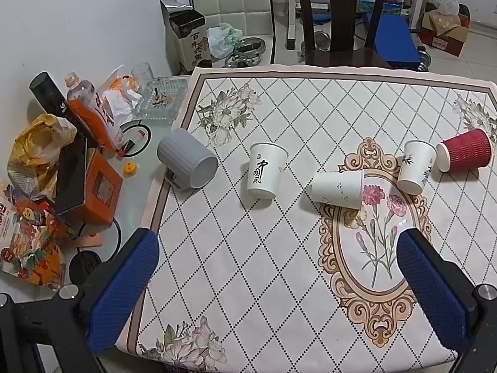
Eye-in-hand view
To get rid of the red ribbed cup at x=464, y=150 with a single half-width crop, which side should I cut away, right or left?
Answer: right
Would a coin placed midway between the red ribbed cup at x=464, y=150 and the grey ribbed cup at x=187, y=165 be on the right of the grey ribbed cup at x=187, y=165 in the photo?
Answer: yes
